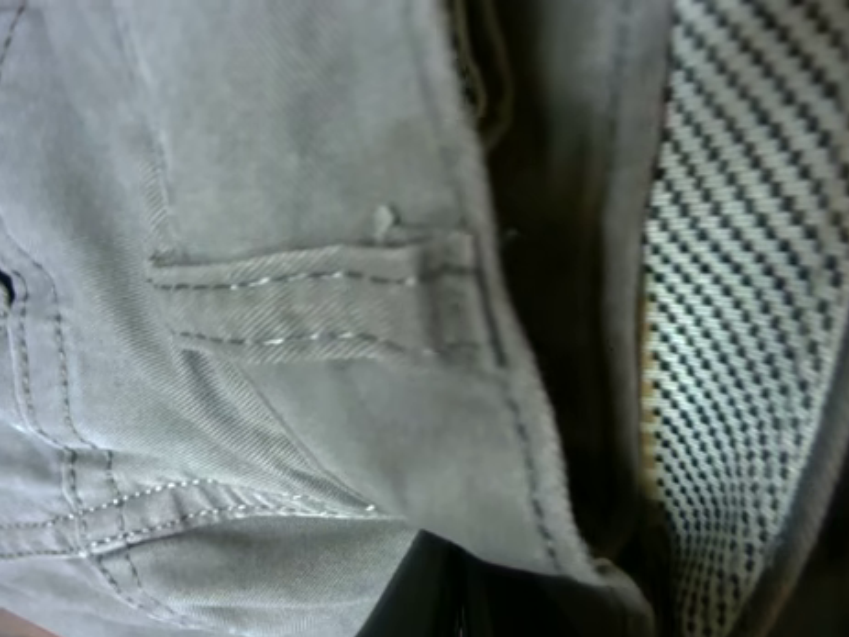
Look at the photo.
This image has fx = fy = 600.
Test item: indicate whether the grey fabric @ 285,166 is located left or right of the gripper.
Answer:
left
